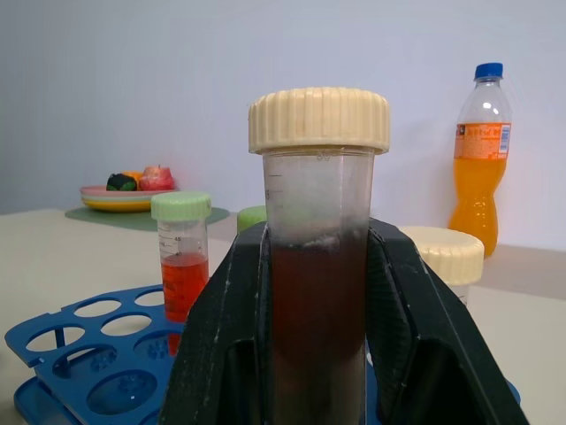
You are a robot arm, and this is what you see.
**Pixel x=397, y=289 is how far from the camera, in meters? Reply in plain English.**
Pixel x=397, y=289 appears at a camera distance of 0.065 meters.

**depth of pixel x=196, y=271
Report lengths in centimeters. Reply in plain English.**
The z-distance from the camera to pixel x=196, y=271 is 20.7 centimeters.

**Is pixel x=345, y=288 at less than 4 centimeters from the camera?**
Nope.

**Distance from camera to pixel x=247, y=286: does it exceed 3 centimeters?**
Yep.

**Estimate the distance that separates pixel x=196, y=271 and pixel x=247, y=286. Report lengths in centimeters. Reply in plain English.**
From pixel x=196, y=271 to pixel x=247, y=286 it is 14.9 centimeters.

